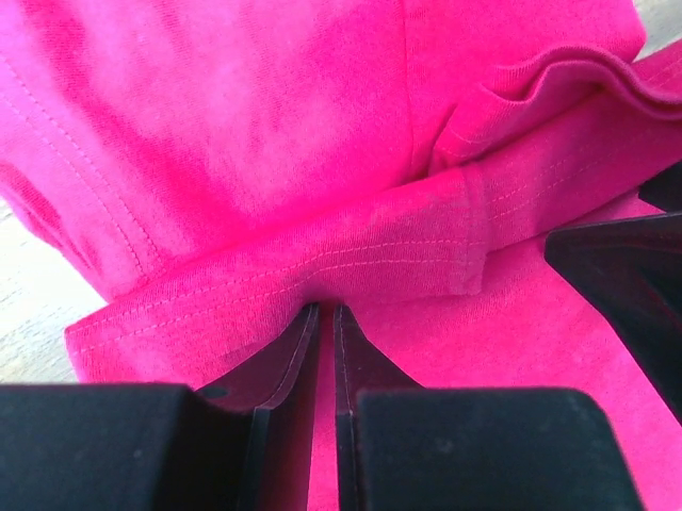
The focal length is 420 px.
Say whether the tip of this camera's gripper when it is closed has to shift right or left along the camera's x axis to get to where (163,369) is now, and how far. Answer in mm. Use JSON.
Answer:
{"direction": "left", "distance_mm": 47}

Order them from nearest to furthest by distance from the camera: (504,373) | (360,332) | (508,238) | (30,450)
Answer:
(30,450) < (360,332) < (508,238) < (504,373)

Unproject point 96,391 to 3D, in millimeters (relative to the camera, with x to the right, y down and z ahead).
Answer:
(-20, 11, 34)

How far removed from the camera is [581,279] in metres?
0.122

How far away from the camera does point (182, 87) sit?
0.408ft

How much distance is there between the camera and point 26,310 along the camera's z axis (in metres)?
0.150

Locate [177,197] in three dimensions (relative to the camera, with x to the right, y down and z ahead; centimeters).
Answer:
(-5.0, -1.9, 12.6)

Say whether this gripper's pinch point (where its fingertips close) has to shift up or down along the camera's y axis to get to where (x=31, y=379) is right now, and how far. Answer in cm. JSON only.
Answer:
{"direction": "down", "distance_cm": 2.6}

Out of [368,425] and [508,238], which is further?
[508,238]

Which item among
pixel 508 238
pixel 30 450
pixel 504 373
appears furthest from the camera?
pixel 504 373

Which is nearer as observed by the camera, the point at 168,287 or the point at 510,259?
the point at 168,287

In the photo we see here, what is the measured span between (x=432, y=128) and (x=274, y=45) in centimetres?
5.4

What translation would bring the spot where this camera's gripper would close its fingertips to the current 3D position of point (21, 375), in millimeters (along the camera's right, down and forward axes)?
(-115, 25, 7)

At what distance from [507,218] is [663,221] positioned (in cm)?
4.6

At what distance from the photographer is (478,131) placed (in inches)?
4.66

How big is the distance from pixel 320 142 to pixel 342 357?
69 millimetres

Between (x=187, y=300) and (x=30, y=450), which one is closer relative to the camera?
(x=30, y=450)

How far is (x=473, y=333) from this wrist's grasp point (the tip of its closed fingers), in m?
0.056

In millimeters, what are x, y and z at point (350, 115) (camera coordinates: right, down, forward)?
(2, -45, 128)

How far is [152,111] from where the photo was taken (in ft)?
0.405

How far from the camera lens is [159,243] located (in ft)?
0.411

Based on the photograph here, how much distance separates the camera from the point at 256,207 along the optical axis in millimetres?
132

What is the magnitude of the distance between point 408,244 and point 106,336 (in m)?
0.092

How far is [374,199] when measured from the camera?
12.7 cm

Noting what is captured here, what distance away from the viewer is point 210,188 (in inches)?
5.10

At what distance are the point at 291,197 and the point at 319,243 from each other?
0.020 meters

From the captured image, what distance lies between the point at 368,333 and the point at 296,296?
0.117 feet
